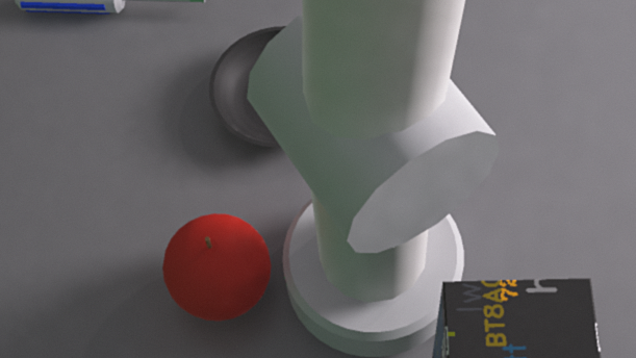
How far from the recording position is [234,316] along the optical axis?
59.1cm

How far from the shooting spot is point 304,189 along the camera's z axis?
651mm

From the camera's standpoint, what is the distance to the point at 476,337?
42.8 centimetres

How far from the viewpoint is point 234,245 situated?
22.63 inches

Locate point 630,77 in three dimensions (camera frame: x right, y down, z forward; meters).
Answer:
(0.206, -0.067, 0.678)

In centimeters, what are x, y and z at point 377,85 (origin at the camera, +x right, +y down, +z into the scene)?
(2.2, -3.5, 38.9)

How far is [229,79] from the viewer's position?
26.85 inches

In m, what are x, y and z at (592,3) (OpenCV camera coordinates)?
(0.189, -0.121, 0.708)

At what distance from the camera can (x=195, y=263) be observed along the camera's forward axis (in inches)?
22.45

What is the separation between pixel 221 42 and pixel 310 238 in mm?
181

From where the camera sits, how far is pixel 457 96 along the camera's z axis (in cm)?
44.2

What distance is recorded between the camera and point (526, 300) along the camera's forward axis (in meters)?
0.43

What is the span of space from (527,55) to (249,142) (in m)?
0.20

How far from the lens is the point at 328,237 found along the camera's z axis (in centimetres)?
52.6
